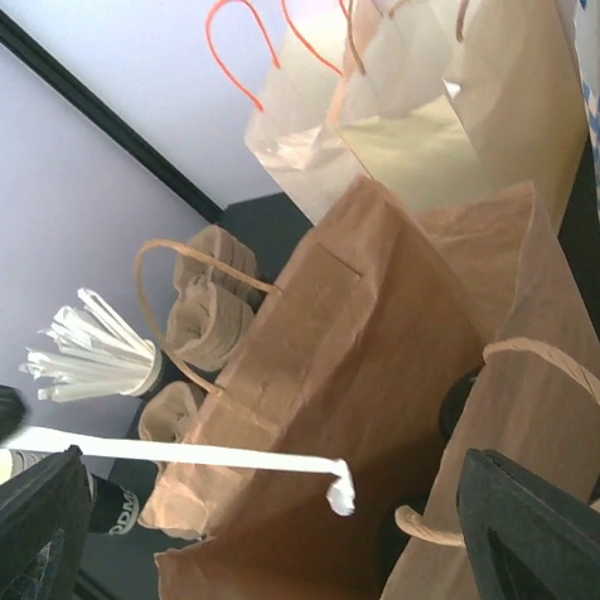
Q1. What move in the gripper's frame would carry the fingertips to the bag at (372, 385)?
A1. Right 8.0 cm, down 15.1 cm and forward 24.6 cm.

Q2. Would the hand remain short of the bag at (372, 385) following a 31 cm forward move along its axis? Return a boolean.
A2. False

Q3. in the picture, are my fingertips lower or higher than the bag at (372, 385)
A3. Lower.

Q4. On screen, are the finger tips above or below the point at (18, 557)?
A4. Above.

